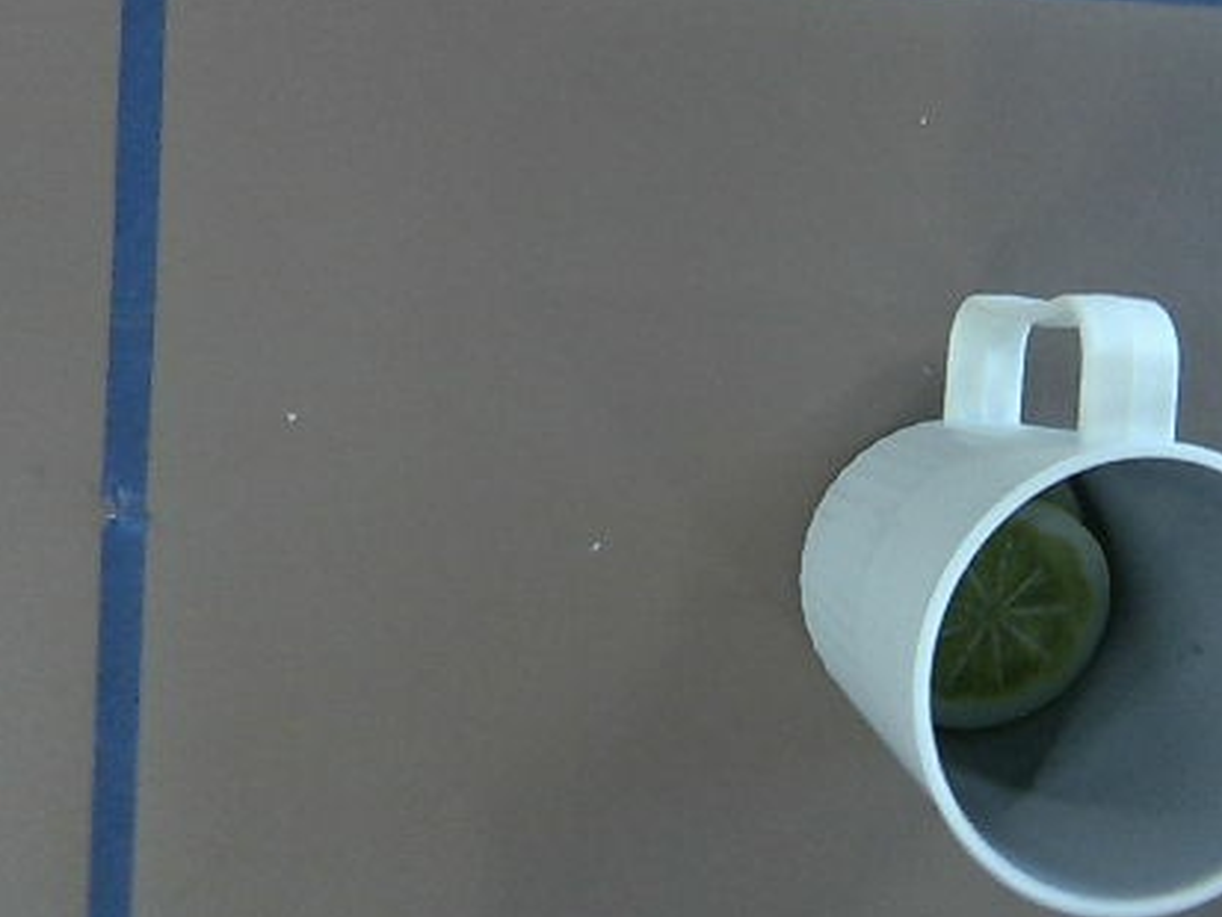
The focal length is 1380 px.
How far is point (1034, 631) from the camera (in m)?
0.326
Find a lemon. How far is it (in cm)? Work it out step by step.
Pixel: (1022, 625)
Edge pixels: (953, 727), (1084, 530)
Size in the image = sqrt((1084 - 953)^2 + (727 - 530)^2) = 237 px
Physical size: about 5.6 cm
Depth = focal length * physical size / size in the image = 1380 * 5.6 / 237 = 32.6 cm
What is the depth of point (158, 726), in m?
0.321
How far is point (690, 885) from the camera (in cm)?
33.6
